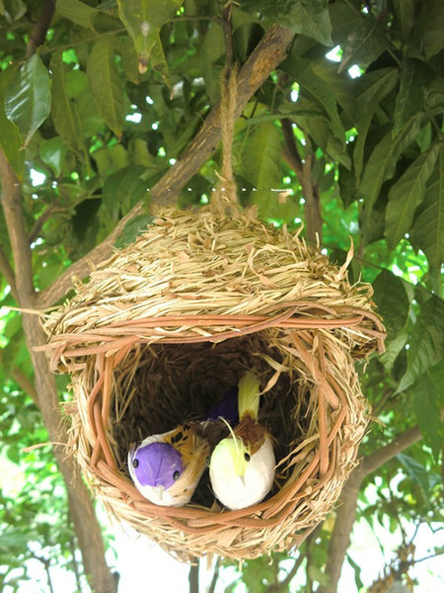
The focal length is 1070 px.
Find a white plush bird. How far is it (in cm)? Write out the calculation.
Pixel: (244, 454)
Edges: (236, 509), (253, 373)
Size in the image = sqrt((253 - 236)^2 + (509 - 373)^2) = 137 px
True size ≈ 8.0 cm
Depth = focal length * true size / size in the image = 1070 * 8.0 / 137 = 62.5 cm
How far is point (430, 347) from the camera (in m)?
0.712
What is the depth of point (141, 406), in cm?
74.0
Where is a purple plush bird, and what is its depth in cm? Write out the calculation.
Pixel: (180, 456)
Edges: (140, 492), (237, 396)
Size in the image = sqrt((237 - 140)^2 + (492 - 396)^2) = 136 px
True size ≈ 8.1 cm
Depth = focal length * true size / size in the image = 1070 * 8.1 / 136 = 63.7 cm
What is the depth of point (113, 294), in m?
0.598
